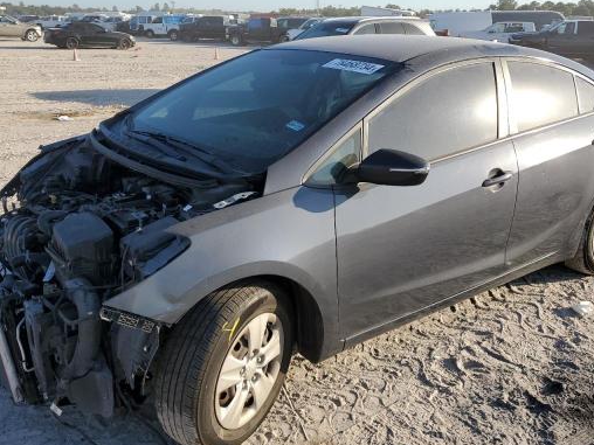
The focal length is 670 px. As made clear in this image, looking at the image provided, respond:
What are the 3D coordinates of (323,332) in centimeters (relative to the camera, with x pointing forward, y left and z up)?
(324, -13, -53)

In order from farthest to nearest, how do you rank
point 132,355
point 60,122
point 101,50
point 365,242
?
1. point 101,50
2. point 60,122
3. point 365,242
4. point 132,355

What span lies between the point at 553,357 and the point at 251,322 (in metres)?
1.93

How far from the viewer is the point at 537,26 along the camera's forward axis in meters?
32.0

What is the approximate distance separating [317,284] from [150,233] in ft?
2.62

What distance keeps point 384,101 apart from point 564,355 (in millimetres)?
1836

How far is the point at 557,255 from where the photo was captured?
451 cm

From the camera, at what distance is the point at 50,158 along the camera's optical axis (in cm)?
407

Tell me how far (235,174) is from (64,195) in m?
1.07

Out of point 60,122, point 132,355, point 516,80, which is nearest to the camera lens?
point 132,355

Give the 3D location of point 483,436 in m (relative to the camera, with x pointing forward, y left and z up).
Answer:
(3.16, -0.89, -1.02)

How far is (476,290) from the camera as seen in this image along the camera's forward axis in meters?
4.01

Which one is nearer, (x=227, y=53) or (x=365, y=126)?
(x=365, y=126)

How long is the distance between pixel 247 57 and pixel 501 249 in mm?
2072

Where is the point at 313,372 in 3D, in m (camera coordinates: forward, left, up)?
(3.69, -0.09, -0.82)

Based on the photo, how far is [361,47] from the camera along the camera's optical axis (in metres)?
4.06

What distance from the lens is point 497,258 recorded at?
400 centimetres

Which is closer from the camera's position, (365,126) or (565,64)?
(365,126)

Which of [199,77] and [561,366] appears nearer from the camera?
[561,366]

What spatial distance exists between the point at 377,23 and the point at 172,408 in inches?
462

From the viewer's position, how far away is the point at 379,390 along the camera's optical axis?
139 inches

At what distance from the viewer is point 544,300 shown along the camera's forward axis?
458cm

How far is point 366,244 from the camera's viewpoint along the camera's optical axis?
3.28 m
